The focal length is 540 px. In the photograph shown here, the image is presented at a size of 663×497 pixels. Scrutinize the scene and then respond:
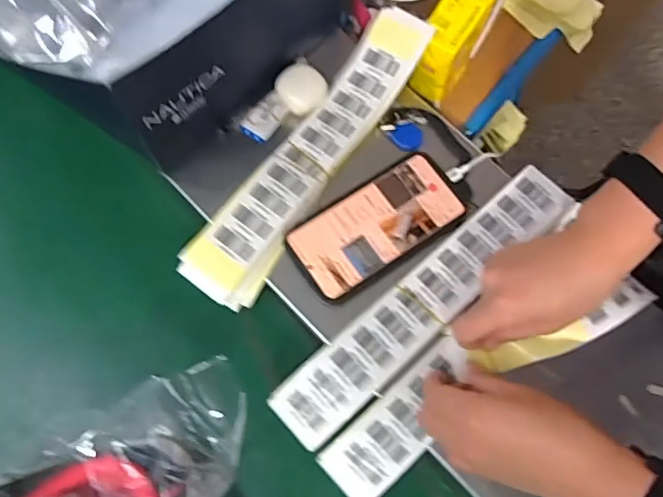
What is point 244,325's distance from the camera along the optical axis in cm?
49.4

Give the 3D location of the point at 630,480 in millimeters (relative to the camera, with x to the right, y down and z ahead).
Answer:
(180, 140, 321)

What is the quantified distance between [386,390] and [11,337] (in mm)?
350

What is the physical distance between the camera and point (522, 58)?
2.094 ft

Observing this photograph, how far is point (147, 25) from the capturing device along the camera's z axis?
1.413 feet

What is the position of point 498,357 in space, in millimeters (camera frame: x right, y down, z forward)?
(141, 92, 452)

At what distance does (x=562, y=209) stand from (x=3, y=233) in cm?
52.8

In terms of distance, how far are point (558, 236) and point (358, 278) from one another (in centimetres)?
16.5

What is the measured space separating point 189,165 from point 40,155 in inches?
6.36

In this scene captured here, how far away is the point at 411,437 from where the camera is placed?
1.420 ft

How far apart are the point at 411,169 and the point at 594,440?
0.28 m

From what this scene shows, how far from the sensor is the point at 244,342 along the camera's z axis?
48.9 cm

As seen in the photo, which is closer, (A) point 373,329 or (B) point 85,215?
(A) point 373,329

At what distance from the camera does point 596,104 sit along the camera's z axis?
1.34 meters

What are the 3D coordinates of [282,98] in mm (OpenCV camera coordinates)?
(-49, -147, 535)

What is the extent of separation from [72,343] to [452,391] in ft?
1.11

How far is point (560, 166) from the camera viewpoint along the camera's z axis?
1.30 meters

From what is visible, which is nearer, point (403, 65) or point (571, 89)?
point (403, 65)

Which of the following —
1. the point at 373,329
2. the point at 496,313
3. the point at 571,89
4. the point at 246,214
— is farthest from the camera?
the point at 571,89

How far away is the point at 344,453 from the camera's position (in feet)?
1.42

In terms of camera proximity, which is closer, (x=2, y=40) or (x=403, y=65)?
(x=2, y=40)

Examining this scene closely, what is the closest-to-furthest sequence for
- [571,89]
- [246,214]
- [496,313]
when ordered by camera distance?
1. [496,313]
2. [246,214]
3. [571,89]

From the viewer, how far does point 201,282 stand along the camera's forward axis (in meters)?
0.48
